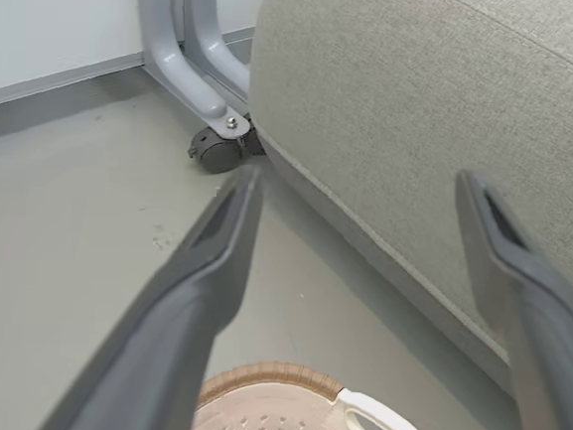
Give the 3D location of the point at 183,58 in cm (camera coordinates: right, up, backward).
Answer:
(-14.0, 21.5, -66.3)

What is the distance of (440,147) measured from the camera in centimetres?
33.3

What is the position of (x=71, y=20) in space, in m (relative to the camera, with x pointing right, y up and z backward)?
(-0.255, 0.233, -0.585)

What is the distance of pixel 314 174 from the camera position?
468mm

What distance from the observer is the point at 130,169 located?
625 millimetres

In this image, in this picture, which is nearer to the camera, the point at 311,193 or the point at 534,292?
the point at 534,292

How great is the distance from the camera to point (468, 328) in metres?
0.390

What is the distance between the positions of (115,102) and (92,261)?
275 mm

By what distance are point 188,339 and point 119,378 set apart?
0.037ft

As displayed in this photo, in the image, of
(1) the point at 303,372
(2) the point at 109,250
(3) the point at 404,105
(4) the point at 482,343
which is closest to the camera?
(1) the point at 303,372

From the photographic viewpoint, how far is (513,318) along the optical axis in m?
0.074

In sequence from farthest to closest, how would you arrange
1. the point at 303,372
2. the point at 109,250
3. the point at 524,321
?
the point at 109,250 → the point at 303,372 → the point at 524,321

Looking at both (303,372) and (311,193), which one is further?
(311,193)

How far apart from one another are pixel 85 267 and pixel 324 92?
305 mm

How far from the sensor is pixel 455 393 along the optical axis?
0.469m

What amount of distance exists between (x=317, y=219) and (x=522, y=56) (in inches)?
13.57

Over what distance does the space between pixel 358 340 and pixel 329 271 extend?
0.275 ft

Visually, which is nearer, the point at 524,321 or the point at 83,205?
the point at 524,321

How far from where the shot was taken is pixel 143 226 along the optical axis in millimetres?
567

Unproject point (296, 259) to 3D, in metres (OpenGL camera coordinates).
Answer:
(0.013, -0.049, -0.555)

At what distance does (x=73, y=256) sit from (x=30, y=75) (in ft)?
0.773

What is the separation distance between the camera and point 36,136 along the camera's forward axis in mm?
647

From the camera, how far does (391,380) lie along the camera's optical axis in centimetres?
47.2
